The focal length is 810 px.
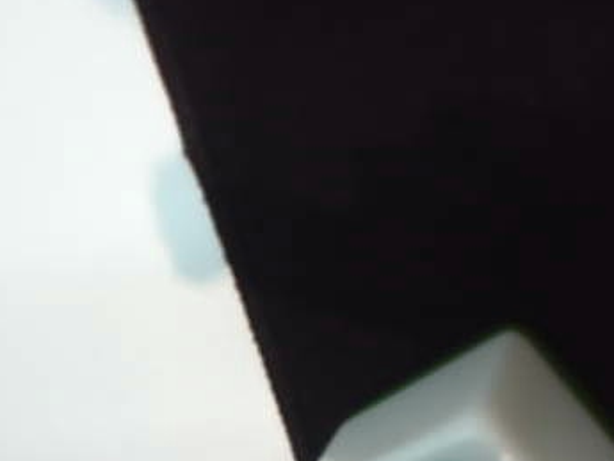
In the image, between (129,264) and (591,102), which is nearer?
(591,102)

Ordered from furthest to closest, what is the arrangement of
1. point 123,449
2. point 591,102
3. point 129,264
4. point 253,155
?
point 123,449 → point 129,264 → point 253,155 → point 591,102

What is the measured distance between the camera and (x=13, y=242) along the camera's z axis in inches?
5.14

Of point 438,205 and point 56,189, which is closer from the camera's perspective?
point 438,205

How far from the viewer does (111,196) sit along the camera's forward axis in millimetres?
118

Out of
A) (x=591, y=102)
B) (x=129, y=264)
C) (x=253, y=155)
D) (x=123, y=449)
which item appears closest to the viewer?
(x=591, y=102)

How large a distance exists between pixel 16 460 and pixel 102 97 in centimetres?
8.1

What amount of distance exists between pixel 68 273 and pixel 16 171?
0.054 feet

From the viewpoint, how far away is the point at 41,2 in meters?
0.109

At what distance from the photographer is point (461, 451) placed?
0.259 ft

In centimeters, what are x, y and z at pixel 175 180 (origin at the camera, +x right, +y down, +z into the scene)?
(-1.7, -0.6, 11.2)

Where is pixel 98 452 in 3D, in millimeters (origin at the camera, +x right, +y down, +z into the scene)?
(-37, 40, 146)

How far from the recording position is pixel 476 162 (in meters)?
0.089

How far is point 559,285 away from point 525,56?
0.026 m

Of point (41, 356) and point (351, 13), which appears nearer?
point (351, 13)

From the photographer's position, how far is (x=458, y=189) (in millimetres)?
92

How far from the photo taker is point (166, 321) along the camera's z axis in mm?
124

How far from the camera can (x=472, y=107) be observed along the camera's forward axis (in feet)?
0.286

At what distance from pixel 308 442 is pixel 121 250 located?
0.129 feet

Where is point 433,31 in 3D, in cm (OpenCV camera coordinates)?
(1.3, -2.1, 8.6)

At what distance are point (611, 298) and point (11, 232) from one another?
0.089 m

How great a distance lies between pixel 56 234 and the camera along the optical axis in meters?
0.126

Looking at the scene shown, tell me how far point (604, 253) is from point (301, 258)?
3.8 cm
